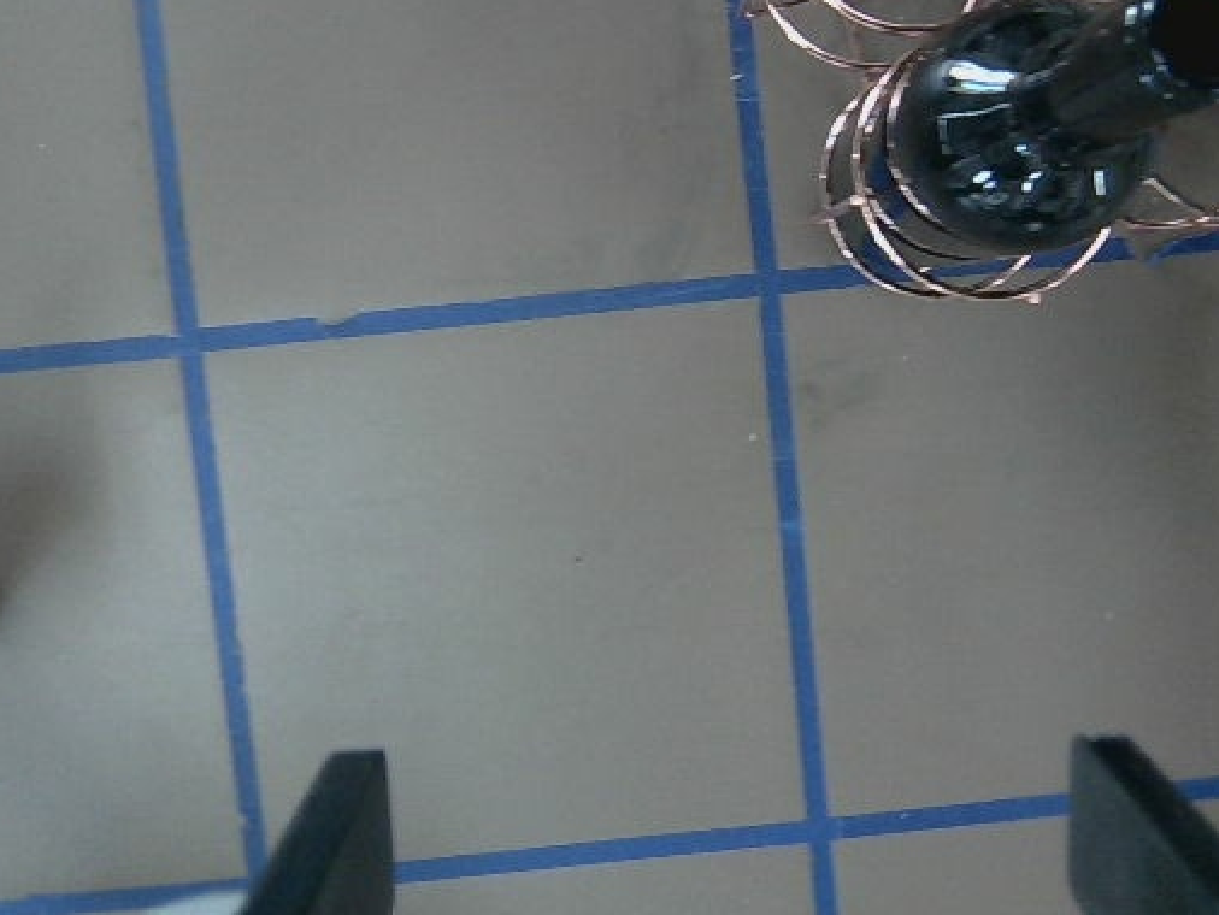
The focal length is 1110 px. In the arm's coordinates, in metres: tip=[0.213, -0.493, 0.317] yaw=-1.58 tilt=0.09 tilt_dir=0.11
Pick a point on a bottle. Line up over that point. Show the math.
Bottle: at (1032, 109)
Where the gripper would land: (679, 494)
Gap right in the picture ≈ 0.087 m
Gap up in the picture ≈ 0.120 m
Picture right, in the arm's axes = (cos(yaw), sin(yaw)) = (cos(-1.58), sin(-1.58)) = (-0.009, -1.000)
Picture up, in the arm's axes = (-sin(yaw), cos(yaw)) = (1.000, -0.009)
Move = gap right · picture right + gap up · picture up = 0.087 · (-0.009, -1.000) + 0.120 · (1.000, -0.009) = (0.119, -0.088) m
Goal = tip + move = (0.213, -0.493) + (0.119, -0.088) = (0.332, -0.581) m
Distance to move = √(0.119² + (-0.088)²) = 0.148 m
Already lined up (within 0.02 m)? 0.148 ≥ 0.02, so no
